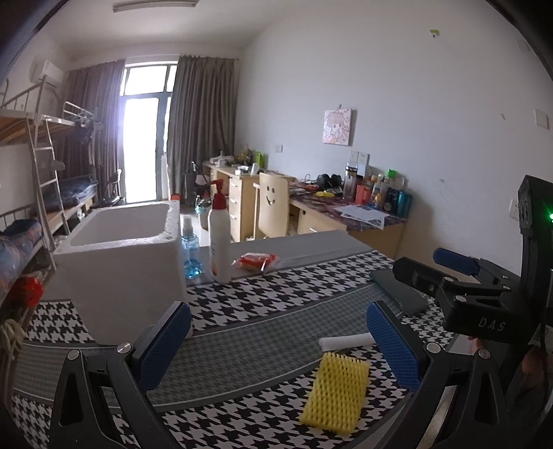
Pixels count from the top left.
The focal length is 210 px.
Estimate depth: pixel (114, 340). approximately 21.5 cm
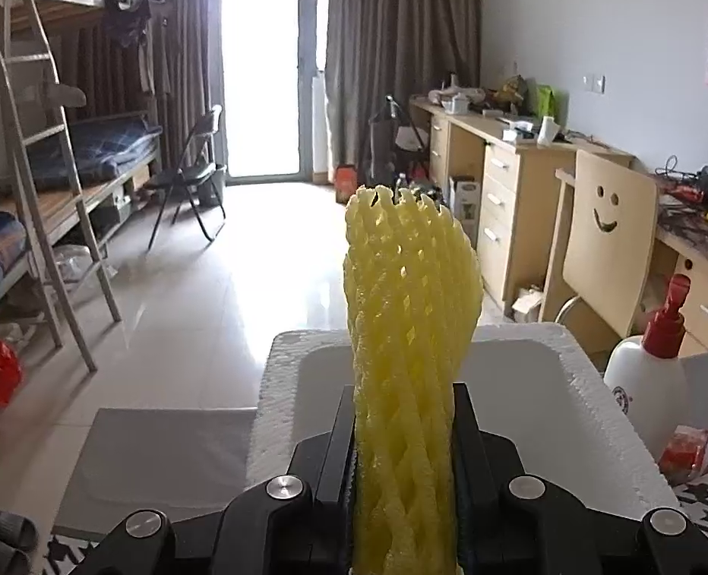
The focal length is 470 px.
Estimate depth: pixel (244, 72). approximately 332.9 cm
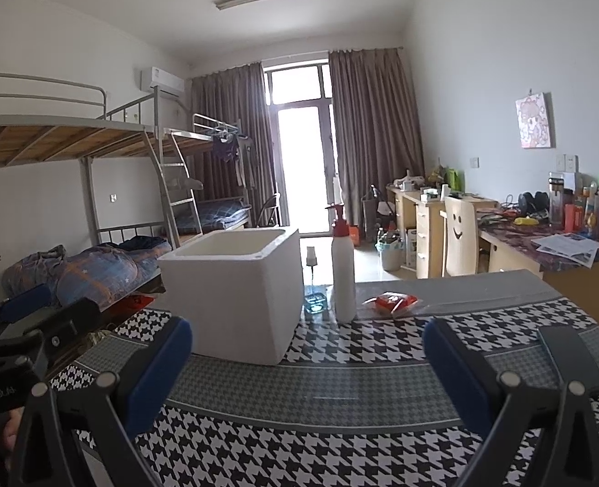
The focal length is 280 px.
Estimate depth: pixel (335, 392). approximately 30.0 cm
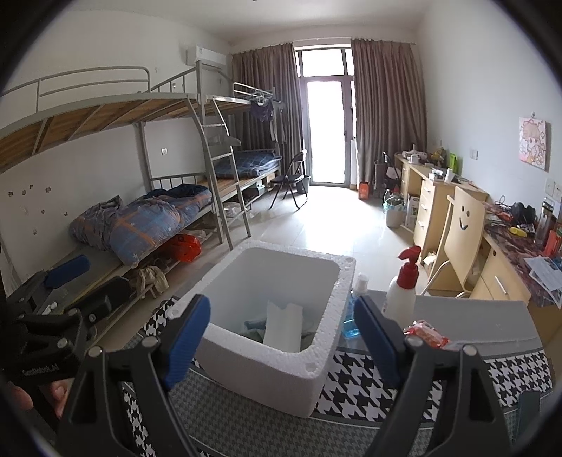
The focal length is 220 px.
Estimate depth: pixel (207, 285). approximately 24.6 cm
